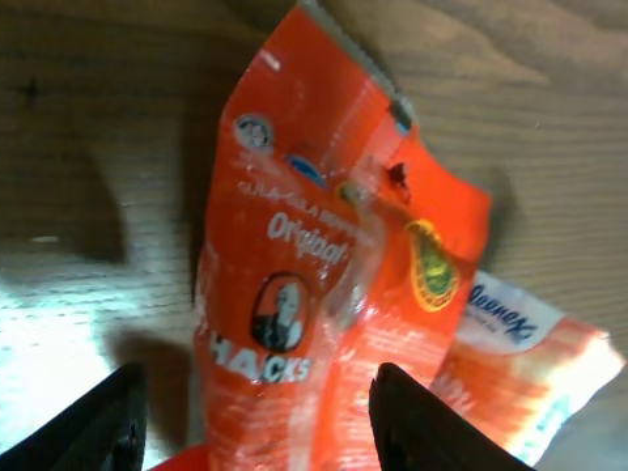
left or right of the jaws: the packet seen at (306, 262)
Right
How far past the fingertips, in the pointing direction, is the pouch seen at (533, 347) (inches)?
~1.0 in
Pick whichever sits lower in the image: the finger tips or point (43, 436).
Point (43, 436)
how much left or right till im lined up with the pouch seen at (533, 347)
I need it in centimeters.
Right by 8.2 cm
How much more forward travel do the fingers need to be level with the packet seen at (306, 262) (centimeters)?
~1.1 cm
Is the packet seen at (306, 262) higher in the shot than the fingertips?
Yes
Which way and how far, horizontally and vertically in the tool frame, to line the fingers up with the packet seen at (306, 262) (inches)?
Right by 0.5 in, then up by 1.0 in
